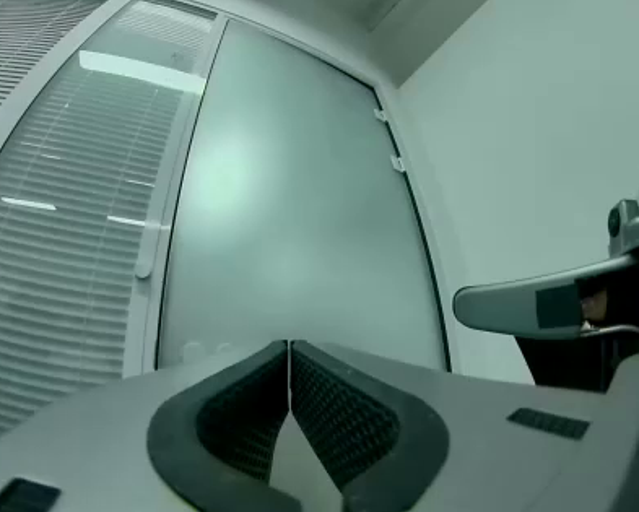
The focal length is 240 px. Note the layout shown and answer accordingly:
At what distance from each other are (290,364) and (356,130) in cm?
97.9

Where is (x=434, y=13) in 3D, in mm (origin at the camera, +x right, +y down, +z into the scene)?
(935, -1743, 1250)

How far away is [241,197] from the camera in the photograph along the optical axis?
53.4 cm

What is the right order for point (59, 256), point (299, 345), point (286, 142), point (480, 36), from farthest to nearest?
point (480, 36) > point (286, 142) > point (59, 256) > point (299, 345)

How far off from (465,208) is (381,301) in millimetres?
667

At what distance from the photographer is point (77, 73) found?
1.118ft

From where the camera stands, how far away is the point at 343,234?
26.82 inches

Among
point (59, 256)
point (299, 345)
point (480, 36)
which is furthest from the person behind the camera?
point (480, 36)

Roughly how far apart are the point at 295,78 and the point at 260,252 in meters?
0.73

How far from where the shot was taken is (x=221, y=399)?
0.221 ft

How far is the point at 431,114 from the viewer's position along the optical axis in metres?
1.16

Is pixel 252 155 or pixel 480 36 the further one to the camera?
pixel 480 36

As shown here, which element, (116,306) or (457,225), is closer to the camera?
(116,306)

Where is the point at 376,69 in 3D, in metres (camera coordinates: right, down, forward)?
(0.381, -1.122, 1.241)

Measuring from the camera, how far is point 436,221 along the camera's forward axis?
0.98m

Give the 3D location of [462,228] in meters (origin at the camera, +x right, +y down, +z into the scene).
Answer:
(0.635, -0.109, 1.025)

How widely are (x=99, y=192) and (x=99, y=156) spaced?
89 millimetres

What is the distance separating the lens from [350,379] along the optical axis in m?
0.08

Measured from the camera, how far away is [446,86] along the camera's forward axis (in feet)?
3.51

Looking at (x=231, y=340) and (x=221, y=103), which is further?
(x=221, y=103)

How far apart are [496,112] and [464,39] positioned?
52.1 cm

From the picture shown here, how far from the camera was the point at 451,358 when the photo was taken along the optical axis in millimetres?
767

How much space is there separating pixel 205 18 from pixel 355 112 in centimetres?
75.8
